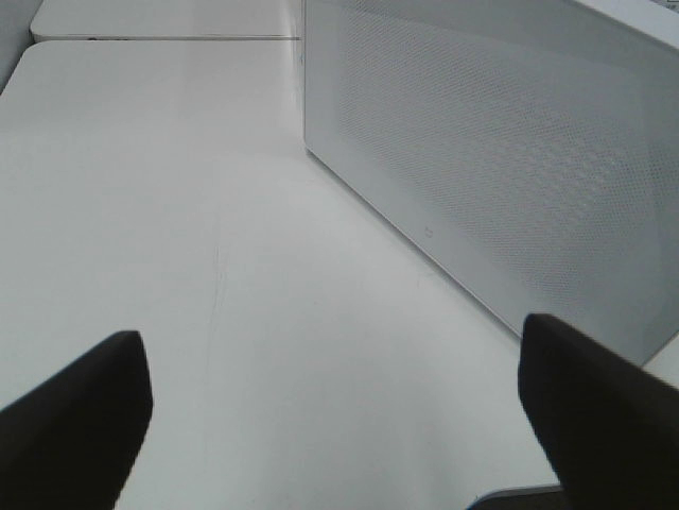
For the log: distance between pixel <505, 115> and pixel <424, 78>?
A: 0.7 inches B: 2.7 inches C: 1.3 inches D: 0.3 inches
B: 2.7 inches
How far does the camera sit from pixel <493, 114>?
A: 1.5 inches B: 6.2 inches C: 12.8 inches D: 3.0 inches
C: 12.8 inches
Quick check: how far is pixel <291, 113> from pixel <37, 224>?
A: 4.9 inches B: 3.3 inches C: 7.3 inches D: 10.9 inches
D: 10.9 inches
